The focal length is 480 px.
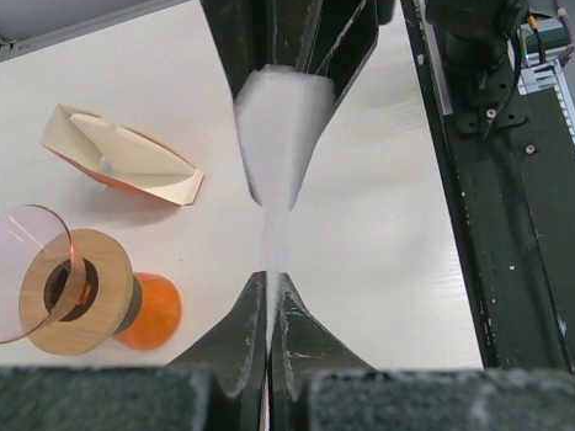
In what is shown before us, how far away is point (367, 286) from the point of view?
509 mm

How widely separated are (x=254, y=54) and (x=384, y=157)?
1.399ft

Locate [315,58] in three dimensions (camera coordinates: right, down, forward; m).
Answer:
(0.009, -0.051, 0.157)

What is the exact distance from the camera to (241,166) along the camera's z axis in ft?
1.99

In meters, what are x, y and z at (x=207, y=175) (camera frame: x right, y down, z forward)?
(-0.103, -0.051, 0.614)

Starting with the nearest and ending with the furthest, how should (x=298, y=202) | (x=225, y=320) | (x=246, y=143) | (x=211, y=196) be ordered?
(x=225, y=320) → (x=246, y=143) → (x=298, y=202) → (x=211, y=196)

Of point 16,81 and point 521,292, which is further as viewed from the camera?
point 16,81

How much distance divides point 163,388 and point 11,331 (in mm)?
428

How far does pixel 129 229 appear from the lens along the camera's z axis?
0.62 m

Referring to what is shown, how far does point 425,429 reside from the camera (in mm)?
32

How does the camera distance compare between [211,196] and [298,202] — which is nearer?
[298,202]

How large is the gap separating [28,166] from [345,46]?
0.67 metres

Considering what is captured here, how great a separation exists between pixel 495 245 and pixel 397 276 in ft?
0.34

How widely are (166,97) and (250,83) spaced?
1.855 feet

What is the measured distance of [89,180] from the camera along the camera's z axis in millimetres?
665

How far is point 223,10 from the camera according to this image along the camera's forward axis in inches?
5.66

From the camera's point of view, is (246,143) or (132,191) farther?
(132,191)

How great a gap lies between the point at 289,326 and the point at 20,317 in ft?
1.35

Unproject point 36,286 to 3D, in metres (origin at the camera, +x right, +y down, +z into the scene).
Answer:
(-0.239, 0.067, 0.448)

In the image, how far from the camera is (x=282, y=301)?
118mm

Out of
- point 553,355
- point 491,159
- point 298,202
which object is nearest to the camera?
point 553,355

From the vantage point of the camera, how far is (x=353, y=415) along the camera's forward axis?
3.2 centimetres

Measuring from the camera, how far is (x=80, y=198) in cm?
65.8
